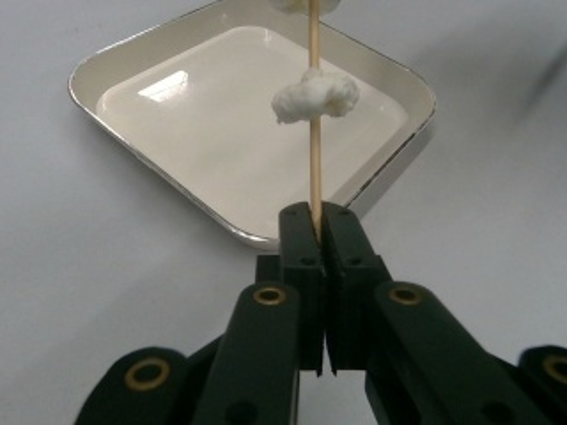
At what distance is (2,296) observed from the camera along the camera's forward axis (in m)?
0.14

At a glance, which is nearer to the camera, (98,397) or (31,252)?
(98,397)

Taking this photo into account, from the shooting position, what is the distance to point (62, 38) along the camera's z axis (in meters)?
0.23

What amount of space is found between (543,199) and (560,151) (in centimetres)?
4.7

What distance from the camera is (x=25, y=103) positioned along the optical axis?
0.19 metres

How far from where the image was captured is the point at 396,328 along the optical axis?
0.06m

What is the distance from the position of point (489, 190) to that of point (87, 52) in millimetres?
240

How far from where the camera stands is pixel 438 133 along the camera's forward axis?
224mm

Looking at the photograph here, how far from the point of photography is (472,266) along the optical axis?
0.17 metres

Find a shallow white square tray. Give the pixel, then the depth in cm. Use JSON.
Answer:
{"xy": [101, 62], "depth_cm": 19.5}

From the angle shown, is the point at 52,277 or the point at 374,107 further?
the point at 374,107

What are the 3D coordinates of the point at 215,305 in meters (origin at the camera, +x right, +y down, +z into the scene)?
(-0.026, 0.036, 0.146)

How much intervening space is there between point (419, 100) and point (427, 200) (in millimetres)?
64

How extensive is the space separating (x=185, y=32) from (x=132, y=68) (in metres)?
0.04

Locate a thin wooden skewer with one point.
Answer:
[314,151]

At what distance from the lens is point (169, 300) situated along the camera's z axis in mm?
145

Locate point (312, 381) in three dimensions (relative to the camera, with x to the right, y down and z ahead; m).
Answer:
(0.010, 0.060, 0.135)

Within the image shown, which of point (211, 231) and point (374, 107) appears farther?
point (374, 107)

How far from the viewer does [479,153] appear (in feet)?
0.72
